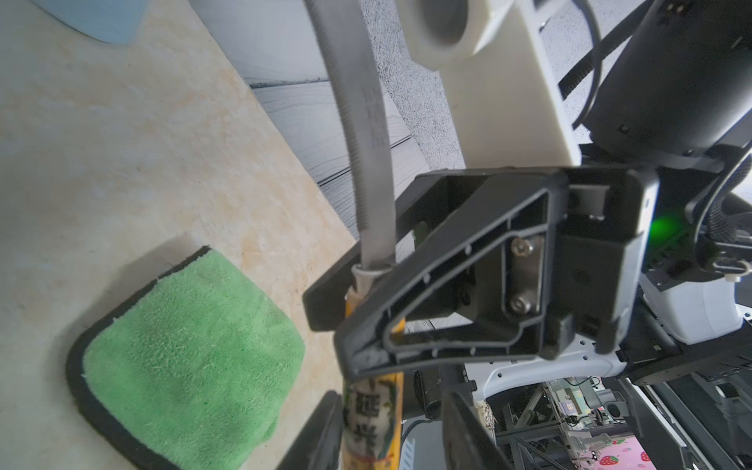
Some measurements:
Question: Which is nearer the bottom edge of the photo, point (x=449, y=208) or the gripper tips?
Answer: the gripper tips

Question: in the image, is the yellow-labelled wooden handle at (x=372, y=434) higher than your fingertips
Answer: no

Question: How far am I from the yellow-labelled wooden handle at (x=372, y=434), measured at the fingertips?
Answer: about 1.4 cm

